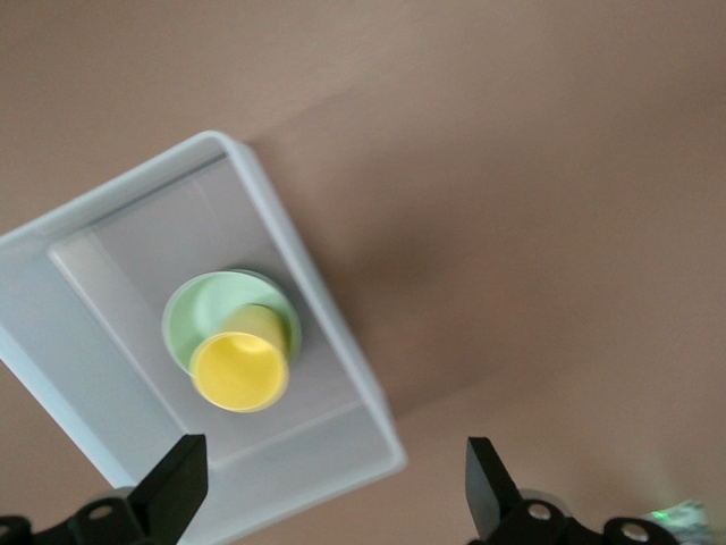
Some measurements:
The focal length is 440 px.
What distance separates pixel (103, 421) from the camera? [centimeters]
Pixel (103, 421) sits about 39.6 cm away.
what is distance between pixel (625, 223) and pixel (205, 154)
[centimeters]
Straight line: 40.0 cm.
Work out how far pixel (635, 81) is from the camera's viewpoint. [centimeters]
39.5 cm or so.
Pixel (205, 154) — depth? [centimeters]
Its depth is about 35.8 cm.
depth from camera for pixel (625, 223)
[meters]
0.436 m.
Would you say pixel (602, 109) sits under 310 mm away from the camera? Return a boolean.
False
